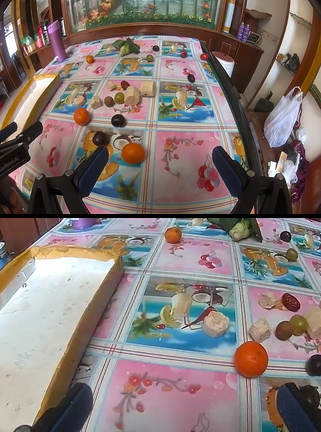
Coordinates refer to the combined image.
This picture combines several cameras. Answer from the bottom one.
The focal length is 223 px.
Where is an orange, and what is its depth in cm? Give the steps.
Pixel: (250, 359)
Edge pixels: (234, 366), (267, 352)
Span in the image = sqrt((267 - 234)^2 + (366 - 352)^2) = 36 px
Actual span: about 3.4 cm
Distance from the camera = focal length * actual span / span in the image = 223 * 3.4 / 36 = 21.1 cm
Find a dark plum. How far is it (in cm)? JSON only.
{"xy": [317, 364], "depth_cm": 20.3}
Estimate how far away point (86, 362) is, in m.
0.214
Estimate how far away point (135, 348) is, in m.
0.232
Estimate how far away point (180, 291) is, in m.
0.301
